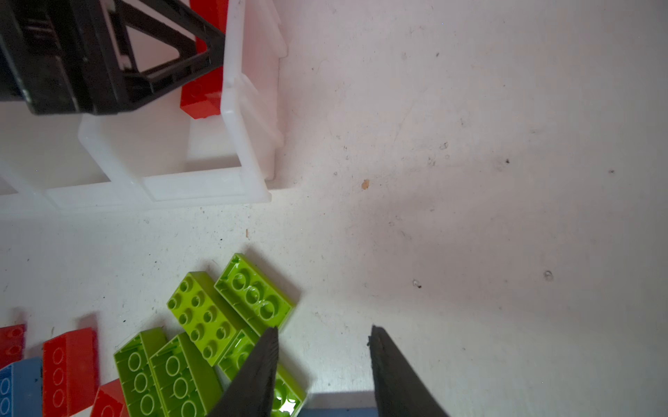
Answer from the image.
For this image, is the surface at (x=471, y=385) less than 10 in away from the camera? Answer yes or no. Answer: yes
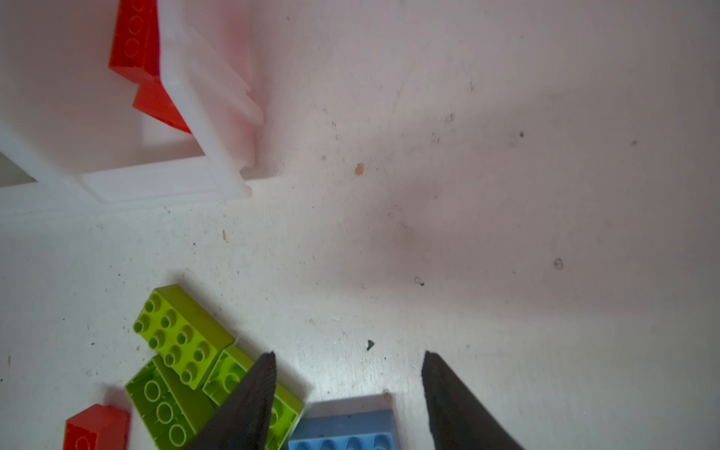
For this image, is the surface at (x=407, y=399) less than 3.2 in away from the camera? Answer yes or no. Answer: no
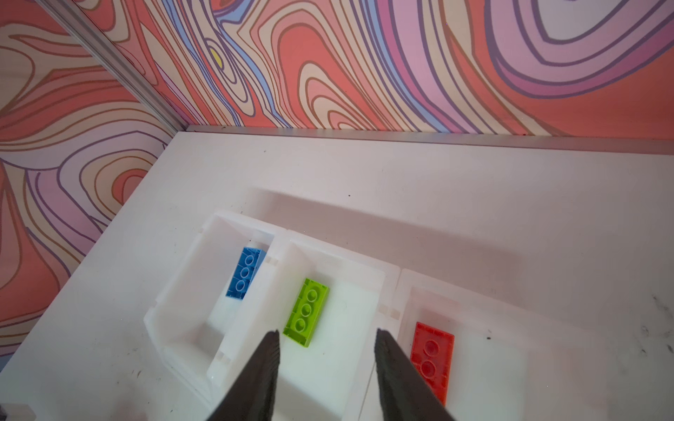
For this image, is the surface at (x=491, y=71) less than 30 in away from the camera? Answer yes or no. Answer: yes
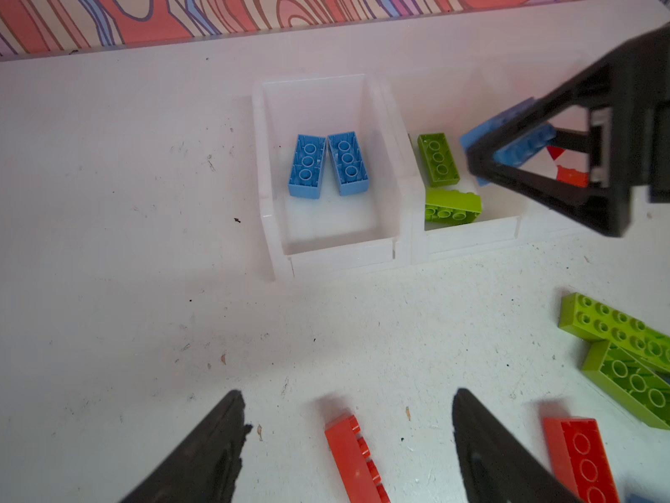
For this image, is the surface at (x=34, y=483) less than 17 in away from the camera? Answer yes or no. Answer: yes
